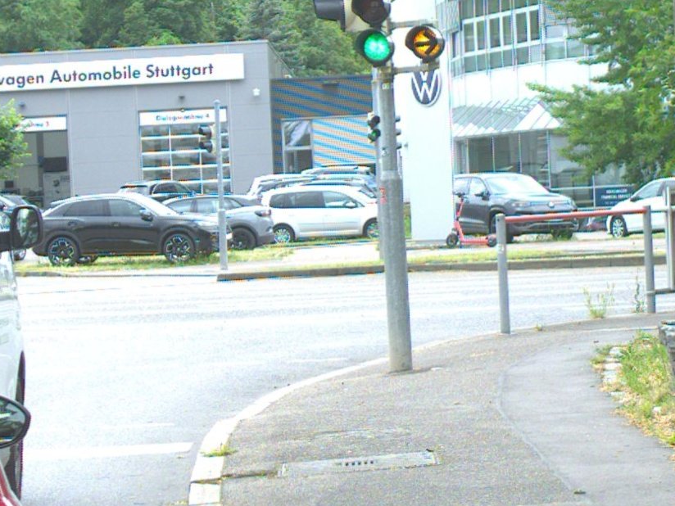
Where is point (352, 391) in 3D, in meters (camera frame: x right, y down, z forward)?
(0.11, 0.94, 19.26)

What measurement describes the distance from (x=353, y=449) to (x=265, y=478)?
2.74 ft

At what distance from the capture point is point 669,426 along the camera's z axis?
47.6ft

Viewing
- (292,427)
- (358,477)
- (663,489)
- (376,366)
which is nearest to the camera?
(663,489)

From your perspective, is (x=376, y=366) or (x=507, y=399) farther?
(x=376, y=366)

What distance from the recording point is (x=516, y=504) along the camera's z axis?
12025mm

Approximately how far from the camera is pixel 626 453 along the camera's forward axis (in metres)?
13.6

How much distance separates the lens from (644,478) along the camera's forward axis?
1262 centimetres

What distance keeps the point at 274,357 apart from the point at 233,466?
8585 mm

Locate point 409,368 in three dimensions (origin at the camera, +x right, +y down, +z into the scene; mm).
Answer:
(533, 861, 21019)

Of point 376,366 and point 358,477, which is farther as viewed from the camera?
point 376,366

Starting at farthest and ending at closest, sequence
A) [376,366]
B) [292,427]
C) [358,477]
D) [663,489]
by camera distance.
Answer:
[376,366], [292,427], [358,477], [663,489]

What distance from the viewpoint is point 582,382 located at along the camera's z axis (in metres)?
17.6

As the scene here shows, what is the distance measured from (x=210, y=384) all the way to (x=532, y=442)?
6.39m

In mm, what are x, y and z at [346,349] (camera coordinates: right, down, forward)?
(75, 801, 23509)

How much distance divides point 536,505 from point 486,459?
1.56m

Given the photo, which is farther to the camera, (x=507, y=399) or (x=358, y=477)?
(x=507, y=399)

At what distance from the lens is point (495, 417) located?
15767 mm

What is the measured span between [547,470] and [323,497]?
44.9 inches

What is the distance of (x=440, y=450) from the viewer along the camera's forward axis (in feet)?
46.8

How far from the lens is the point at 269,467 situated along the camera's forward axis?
14.2m

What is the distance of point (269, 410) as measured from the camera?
60.8 feet

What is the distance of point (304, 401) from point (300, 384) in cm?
163
